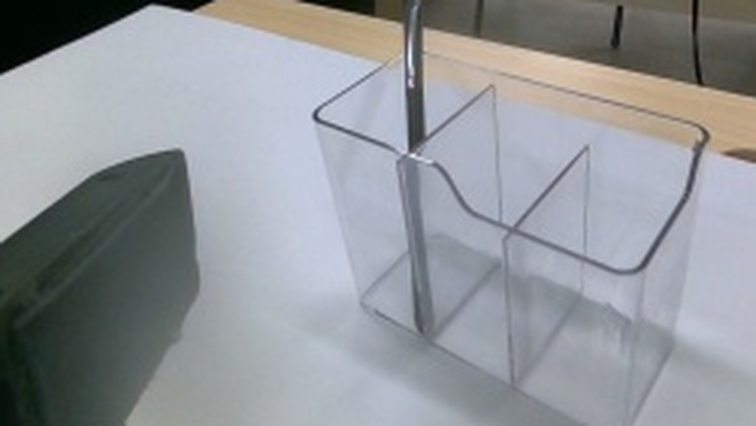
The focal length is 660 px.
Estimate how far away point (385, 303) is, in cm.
28.0
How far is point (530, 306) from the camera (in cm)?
21.5
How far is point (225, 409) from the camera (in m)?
0.26
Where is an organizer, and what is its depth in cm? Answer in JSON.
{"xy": [500, 270], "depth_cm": 21.6}
